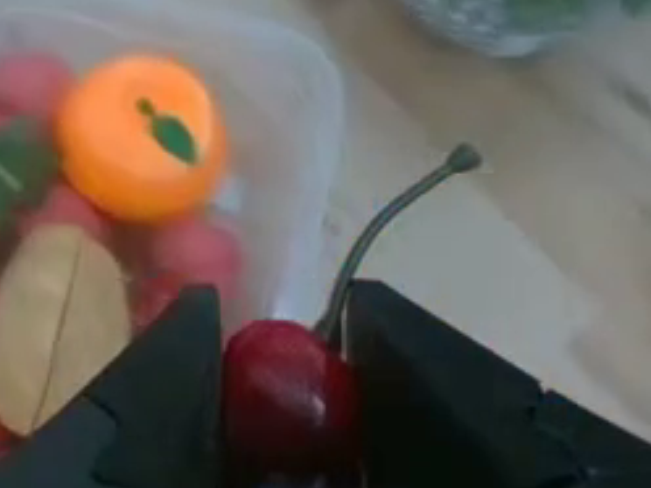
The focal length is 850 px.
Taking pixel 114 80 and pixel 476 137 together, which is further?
pixel 476 137

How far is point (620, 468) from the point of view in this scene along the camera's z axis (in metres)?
0.066

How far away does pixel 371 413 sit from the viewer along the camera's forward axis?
9.6 centimetres

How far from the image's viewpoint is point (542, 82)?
34.7 cm

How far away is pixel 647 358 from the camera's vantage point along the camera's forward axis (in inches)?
12.38

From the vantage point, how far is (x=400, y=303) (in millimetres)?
101

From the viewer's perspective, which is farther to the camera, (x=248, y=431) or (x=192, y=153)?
(x=192, y=153)

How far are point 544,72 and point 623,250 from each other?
3.00 inches

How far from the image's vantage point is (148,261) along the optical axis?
9.99 inches

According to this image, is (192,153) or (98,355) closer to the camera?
(98,355)

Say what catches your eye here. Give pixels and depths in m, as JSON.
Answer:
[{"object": "cherry", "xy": [290, 428], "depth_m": 0.094}, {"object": "tupperware", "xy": [279, 61], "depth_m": 0.262}]

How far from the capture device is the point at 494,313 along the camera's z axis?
306mm

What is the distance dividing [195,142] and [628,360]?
16.9 cm

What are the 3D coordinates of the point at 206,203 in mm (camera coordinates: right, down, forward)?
(-37, -13, 260)

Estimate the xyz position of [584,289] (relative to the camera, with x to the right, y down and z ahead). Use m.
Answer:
(0.089, 0.015, 0.318)

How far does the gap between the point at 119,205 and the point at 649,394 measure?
0.622ft

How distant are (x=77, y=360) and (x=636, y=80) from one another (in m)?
0.256

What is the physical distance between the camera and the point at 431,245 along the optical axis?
309 mm
